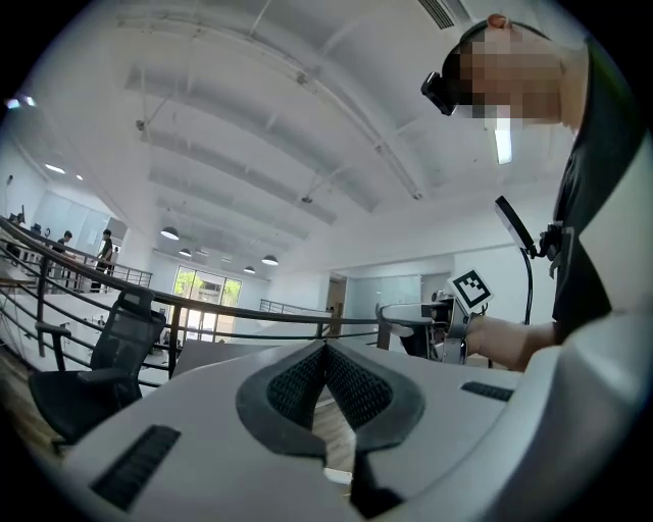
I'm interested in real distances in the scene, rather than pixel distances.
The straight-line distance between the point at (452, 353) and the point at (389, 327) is 0.11 m.
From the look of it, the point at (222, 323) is 7.15 m from the camera.
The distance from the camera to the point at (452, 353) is 0.17 m.
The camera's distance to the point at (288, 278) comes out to 6.45 m.
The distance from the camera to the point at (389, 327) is 0.23 m.
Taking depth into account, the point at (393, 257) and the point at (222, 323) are 8.78 m apart.
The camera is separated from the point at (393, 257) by 3.12 m.
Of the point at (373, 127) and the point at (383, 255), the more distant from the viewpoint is the point at (383, 255).
